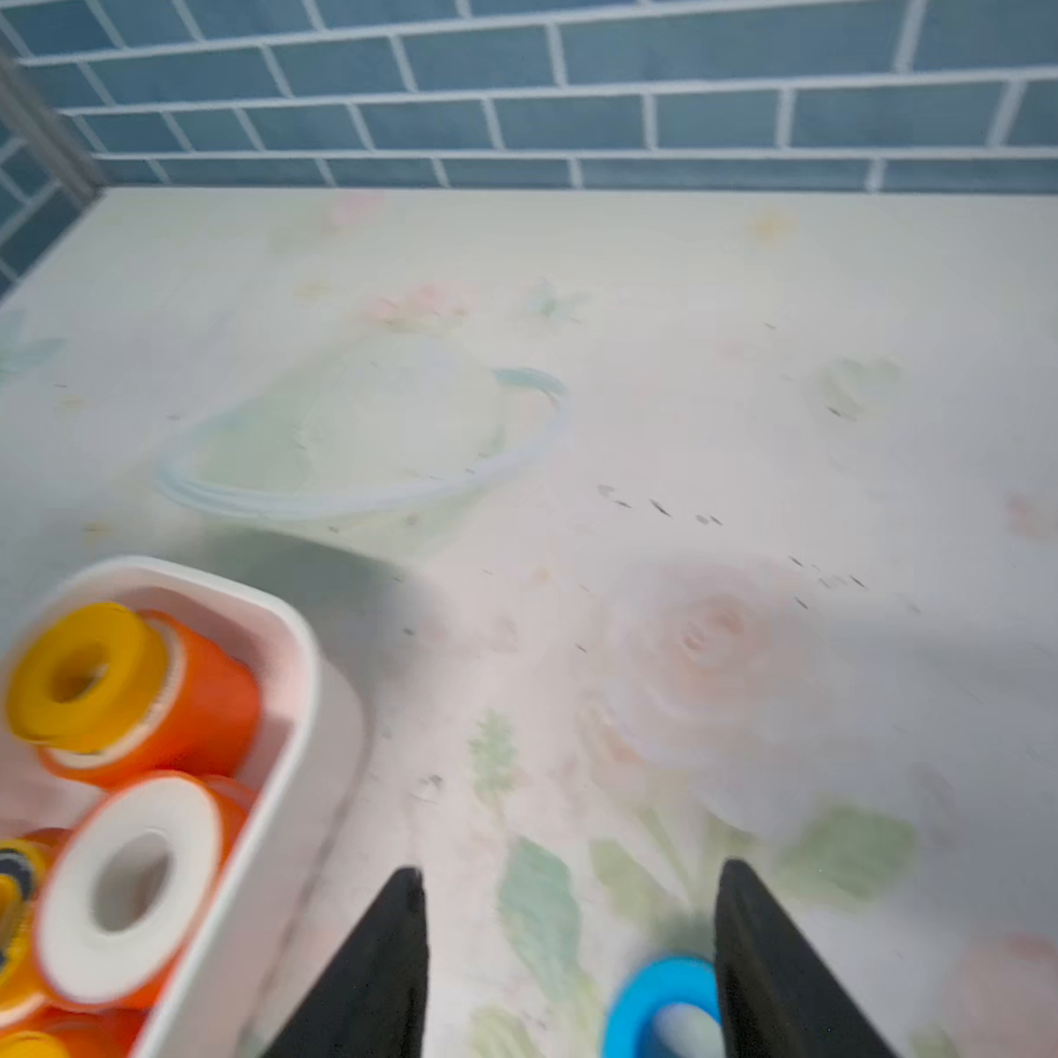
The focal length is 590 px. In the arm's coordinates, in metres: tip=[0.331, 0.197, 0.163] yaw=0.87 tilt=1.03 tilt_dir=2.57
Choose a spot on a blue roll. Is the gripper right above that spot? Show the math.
Blue roll: at (658, 997)
Spot straight below the gripper: (643, 922)
Offset right in the picture ≈ 0.005 m
Offset up in the picture ≈ -0.020 m
Picture right, in the arm's axes = (cos(yaw), sin(yaw)) = (cos(0.87), sin(0.87)) = (0.645, 0.764)
Picture up, in the arm's axes = (-sin(yaw), cos(yaw)) = (-0.764, 0.645)
Move = offset right × picture right + offset up × picture up = 0.005 × (0.645, 0.764) + (-0.020) × (-0.764, 0.645) = (0.019, -0.009) m
Goal = tip + move = (0.331, 0.197) + (0.019, -0.009) = (0.350, 0.188) m
Distance to move = √(0.019² + (-0.009)²) = 0.021 m
Lined up (within 0.02 m)? 0.021 ≥ 0.02, so no
